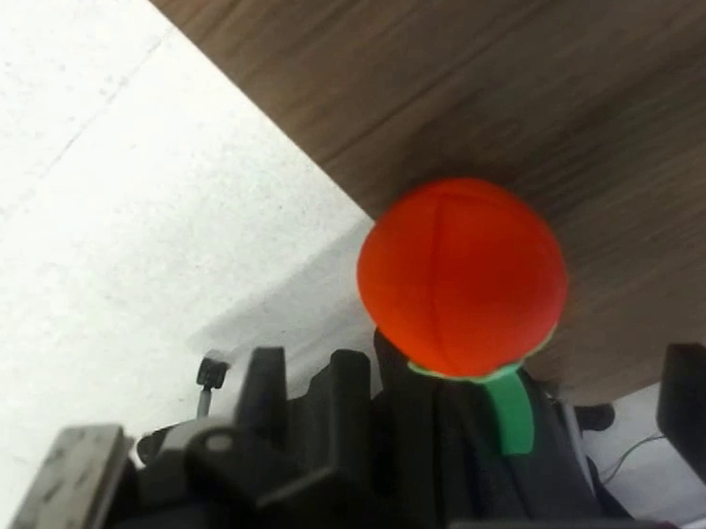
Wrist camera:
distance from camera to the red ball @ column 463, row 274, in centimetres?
approximately 17.0 cm
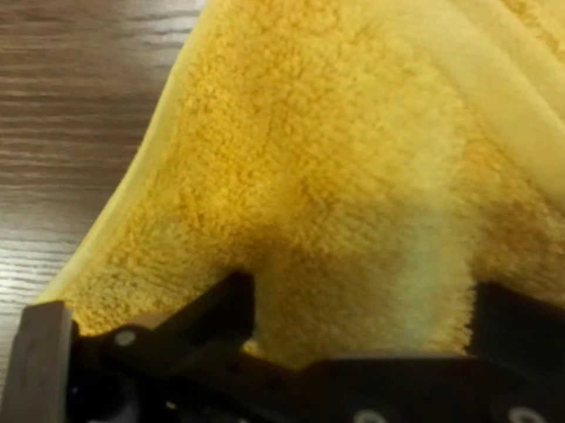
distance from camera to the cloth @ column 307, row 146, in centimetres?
approximately 12.8 cm
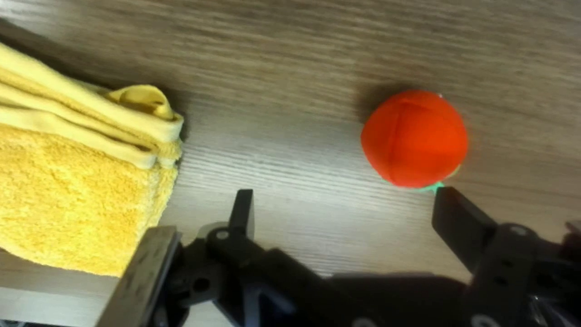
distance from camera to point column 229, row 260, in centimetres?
approximately 10.2 cm
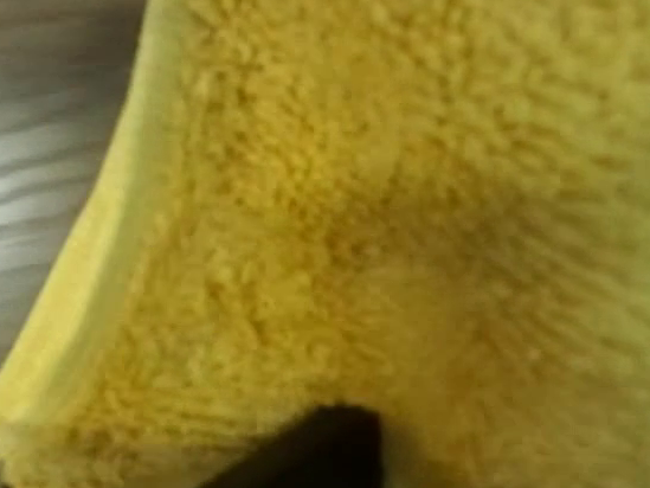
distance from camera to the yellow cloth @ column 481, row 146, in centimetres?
approximately 11.7 cm
